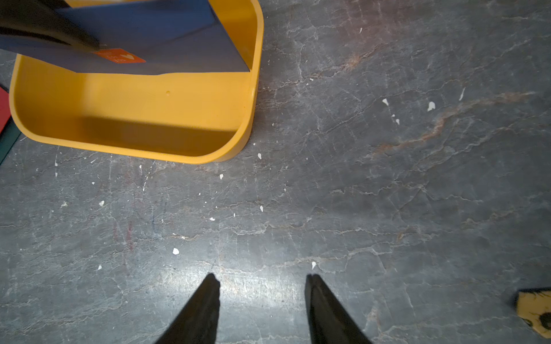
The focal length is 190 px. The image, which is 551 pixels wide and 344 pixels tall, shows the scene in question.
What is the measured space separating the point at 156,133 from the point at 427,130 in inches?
12.00

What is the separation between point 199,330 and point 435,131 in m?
0.267

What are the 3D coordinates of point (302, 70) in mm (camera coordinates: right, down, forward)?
(44, -112, 228)

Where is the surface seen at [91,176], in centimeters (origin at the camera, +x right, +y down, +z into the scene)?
(-22.1, 0.5, 24.5)

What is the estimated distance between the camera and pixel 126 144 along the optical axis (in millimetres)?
228

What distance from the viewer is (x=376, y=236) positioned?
0.673ft

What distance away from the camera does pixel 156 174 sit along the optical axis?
23.6 centimetres

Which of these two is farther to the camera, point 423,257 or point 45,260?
point 45,260

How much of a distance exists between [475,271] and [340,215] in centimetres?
13.9

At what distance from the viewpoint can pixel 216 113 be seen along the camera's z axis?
22.1cm

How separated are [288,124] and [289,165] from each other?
45 millimetres

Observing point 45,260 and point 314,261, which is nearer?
point 314,261

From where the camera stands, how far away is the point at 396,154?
0.689 feet

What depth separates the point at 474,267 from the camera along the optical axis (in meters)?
0.194

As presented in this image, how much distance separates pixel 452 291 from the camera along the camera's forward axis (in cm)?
19.4

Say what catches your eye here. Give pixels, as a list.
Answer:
- navy envelope (166, 32)

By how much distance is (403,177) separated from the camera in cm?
20.8
